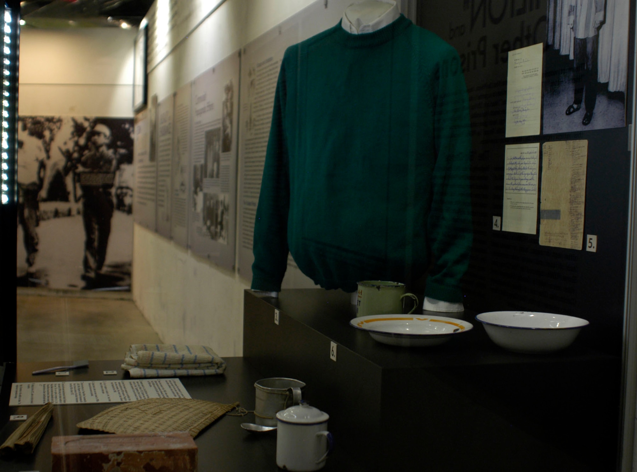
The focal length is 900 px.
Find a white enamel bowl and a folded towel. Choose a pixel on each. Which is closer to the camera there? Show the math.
White enamel bowl: pixel (411, 329), depth: about 187.5 cm
Folded towel: pixel (171, 360), depth: about 234.1 cm
Depths: 187.5 < 234.1
Closer: white enamel bowl
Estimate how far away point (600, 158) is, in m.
1.684
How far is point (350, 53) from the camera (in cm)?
232.7
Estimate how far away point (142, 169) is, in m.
2.823
